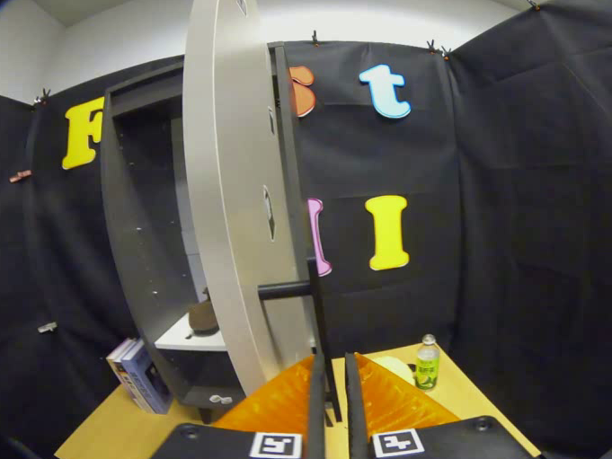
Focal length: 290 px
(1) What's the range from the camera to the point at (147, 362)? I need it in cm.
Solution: Roughly 63.0 cm
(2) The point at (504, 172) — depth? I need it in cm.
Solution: Roughly 86.9 cm
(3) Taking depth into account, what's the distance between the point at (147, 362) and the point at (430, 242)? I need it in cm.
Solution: Roughly 110.5 cm
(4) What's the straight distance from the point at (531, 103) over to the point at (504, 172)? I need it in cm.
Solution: Roughly 31.7 cm
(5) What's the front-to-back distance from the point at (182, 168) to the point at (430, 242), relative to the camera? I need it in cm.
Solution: Roughly 35.6 cm
